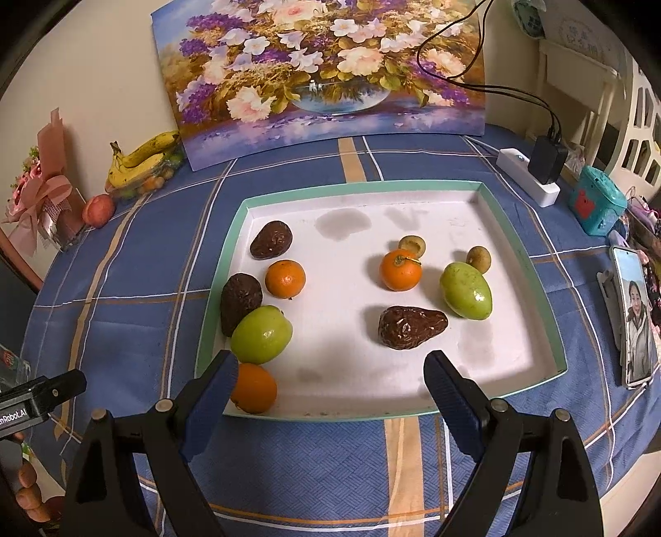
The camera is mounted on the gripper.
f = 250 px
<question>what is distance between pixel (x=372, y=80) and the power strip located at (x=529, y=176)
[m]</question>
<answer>0.294 metres.</answer>
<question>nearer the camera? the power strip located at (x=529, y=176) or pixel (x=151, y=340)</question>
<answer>Pixel (x=151, y=340).</answer>
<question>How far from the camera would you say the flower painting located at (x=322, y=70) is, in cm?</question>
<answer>30.8 centimetres.</answer>
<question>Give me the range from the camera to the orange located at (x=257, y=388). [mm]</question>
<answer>156 millimetres.</answer>
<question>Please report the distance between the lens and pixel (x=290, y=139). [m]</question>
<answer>0.396 metres.</answer>
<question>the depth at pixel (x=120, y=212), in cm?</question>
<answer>40.6 centimetres.</answer>
